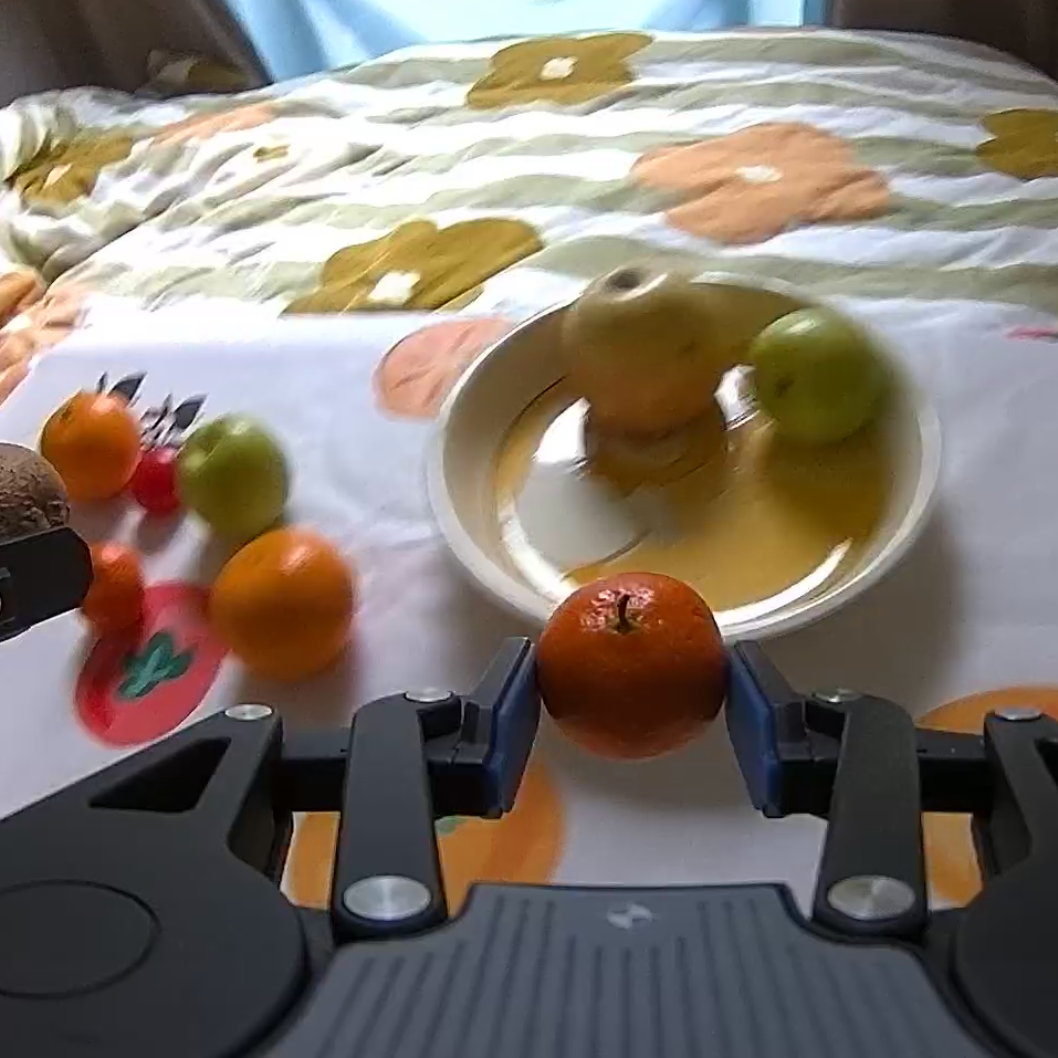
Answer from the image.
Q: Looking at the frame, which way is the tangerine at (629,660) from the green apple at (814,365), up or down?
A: down
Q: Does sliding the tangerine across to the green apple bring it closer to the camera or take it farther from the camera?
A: farther
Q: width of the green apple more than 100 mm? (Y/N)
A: N
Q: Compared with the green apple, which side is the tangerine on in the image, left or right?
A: left
